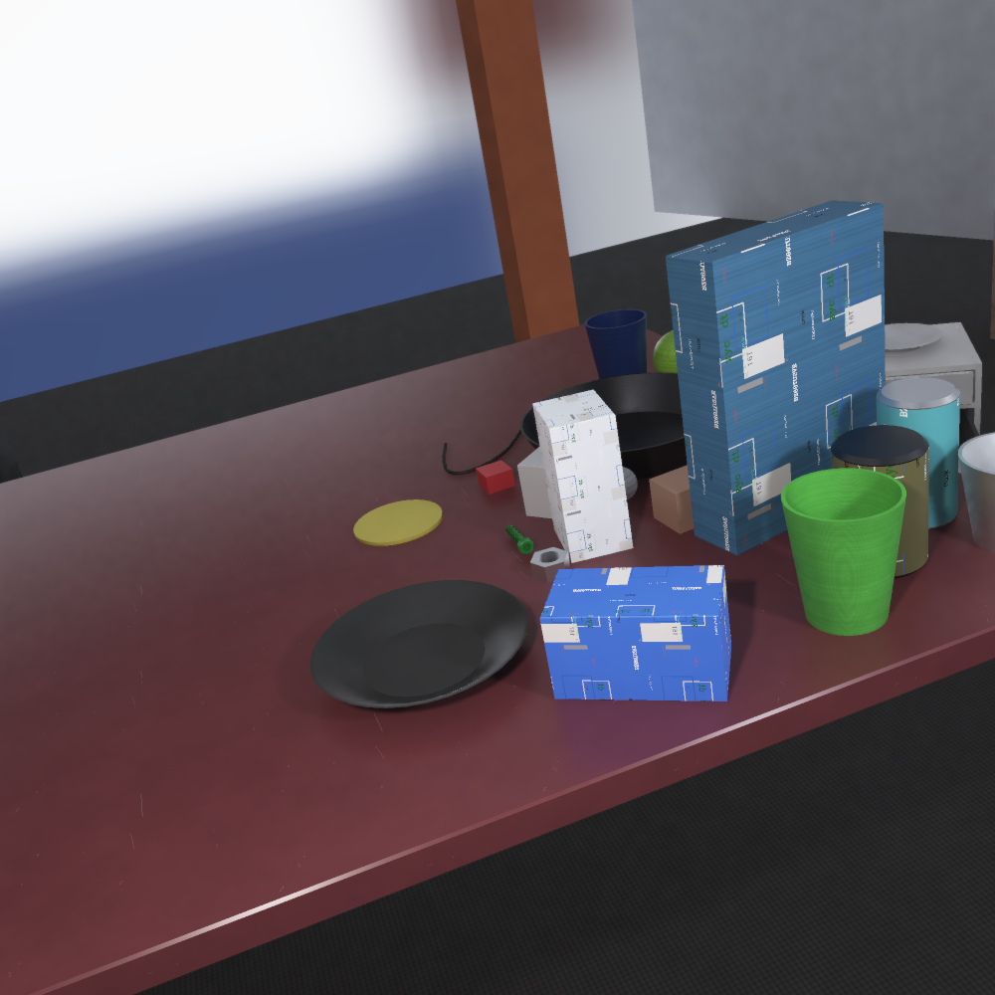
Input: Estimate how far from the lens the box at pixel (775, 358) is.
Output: About 84.7 cm
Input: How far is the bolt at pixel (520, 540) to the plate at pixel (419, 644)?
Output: About 16.6 cm
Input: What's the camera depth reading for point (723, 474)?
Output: About 86.7 cm
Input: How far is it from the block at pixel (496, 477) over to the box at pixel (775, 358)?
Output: About 36.1 cm
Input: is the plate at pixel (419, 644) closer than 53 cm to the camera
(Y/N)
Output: N
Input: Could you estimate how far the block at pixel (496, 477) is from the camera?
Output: About 110.1 cm
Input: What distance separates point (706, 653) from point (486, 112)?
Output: About 199.6 cm
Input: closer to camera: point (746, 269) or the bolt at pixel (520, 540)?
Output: Point (746, 269)
